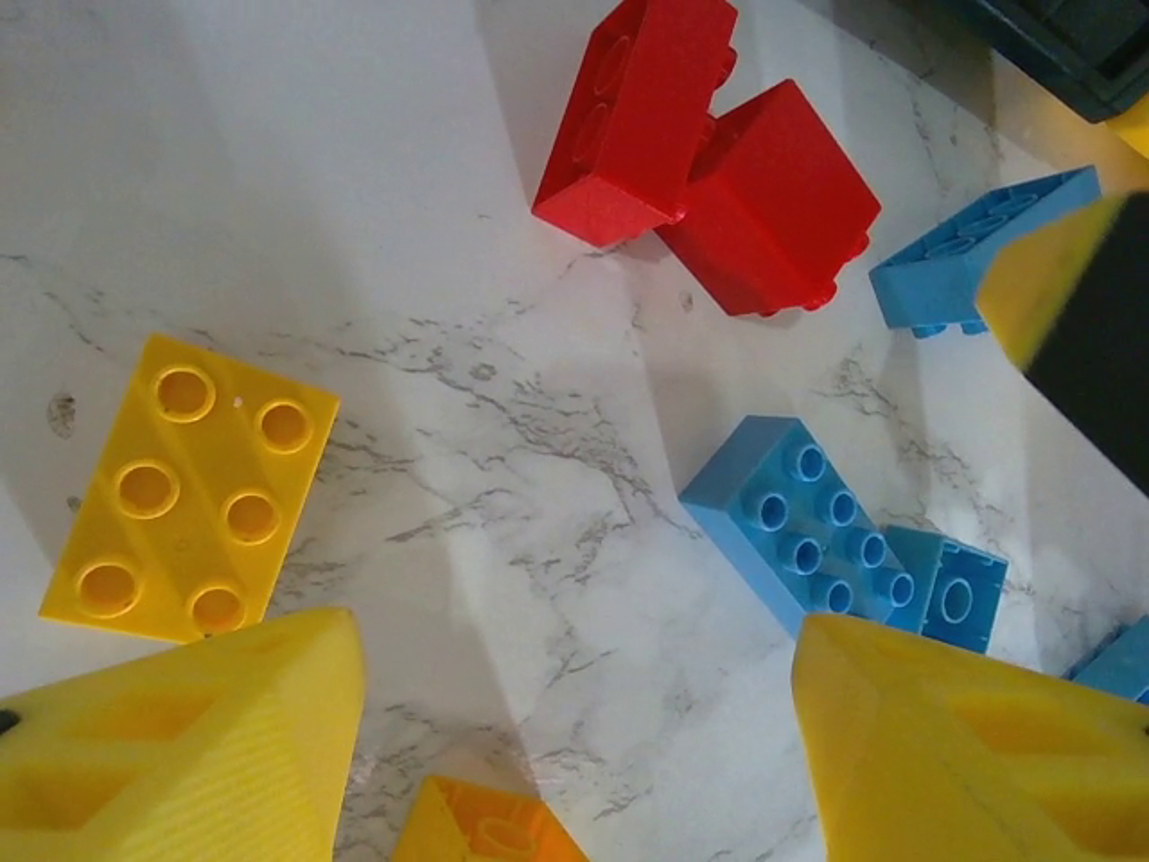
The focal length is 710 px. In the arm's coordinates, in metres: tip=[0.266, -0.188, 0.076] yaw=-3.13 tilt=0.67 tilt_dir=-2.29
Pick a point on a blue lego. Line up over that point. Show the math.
Blue lego: pixel (799, 521)
Going straight down, the gripper lands at: (437, 552)
Error right in the picture ≈ 0.085 m
Error up in the picture ≈ 0.004 m
Picture right, in the arm's axes = (cos(yaw), sin(yaw)) = (cos(-3.13), sin(-3.13)) = (-1.000, -0.012)
Picture up, in the arm's axes = (-sin(yaw), cos(yaw)) = (0.012, -1.000)
Move = error right * picture right + error up * picture up = 0.085 * (-1.000, -0.012) + 0.004 * (0.012, -1.000) = (-0.085, -0.005) m
Goal = tip + move = (0.266, -0.188) + (-0.085, -0.005) = (0.181, -0.193) m
Distance to move = sqrt((-0.085)^2 + (-0.005)^2) = 0.085 m
Lined up to begin with (within 0.02 m)? 0.085 >= 0.02, so no
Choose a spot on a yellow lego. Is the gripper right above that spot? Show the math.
Yellow lego: pixel (189, 491)
Going straight down, the gripper lands at: (437, 552)
Error right in the picture ≈ -0.048 m
Error up in the picture ≈ 0.018 m
Picture right, in the arm's axes = (cos(yaw), sin(yaw)) = (cos(-3.13), sin(-3.13)) = (-1.000, -0.012)
Picture up, in the arm's axes = (-sin(yaw), cos(yaw)) = (0.012, -1.000)
Move = error right * picture right + error up * picture up = -0.048 * (-1.000, -0.012) + 0.018 * (0.012, -1.000) = (0.048, -0.017) m
Goal = tip + move = (0.266, -0.188) + (0.048, -0.017) = (0.314, -0.205) m
Distance to move = sqrt(0.048^2 + (-0.017)^2) = 0.051 m
Lined up (within 0.02 m)? 0.051 >= 0.02, so no
